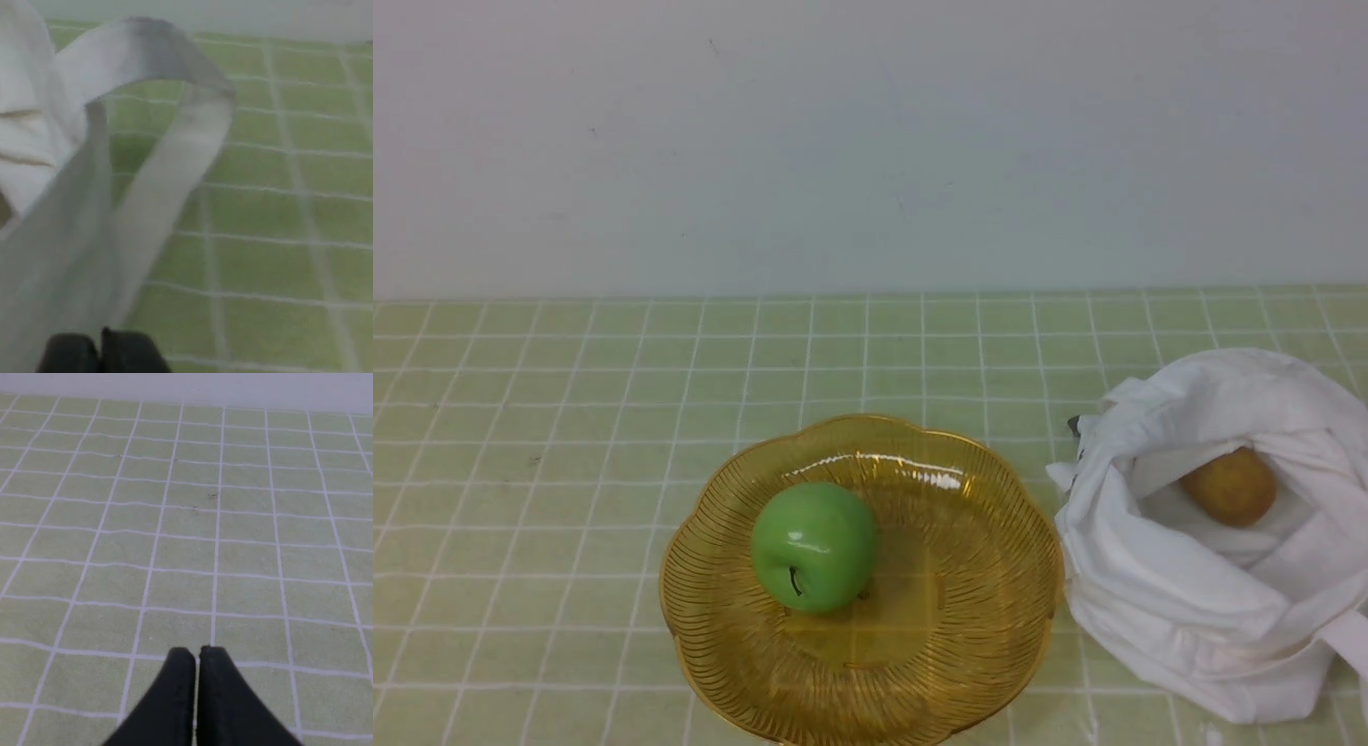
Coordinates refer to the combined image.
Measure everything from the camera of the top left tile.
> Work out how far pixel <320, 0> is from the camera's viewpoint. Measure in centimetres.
I'd estimate 58.7 cm.
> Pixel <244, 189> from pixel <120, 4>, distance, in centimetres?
Roughly 19.8 cm.
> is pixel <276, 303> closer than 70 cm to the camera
Yep
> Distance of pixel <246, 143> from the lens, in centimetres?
47.4 cm from the camera.
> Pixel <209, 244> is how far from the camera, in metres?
I'd estimate 0.401 m.
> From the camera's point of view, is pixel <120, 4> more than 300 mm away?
Yep
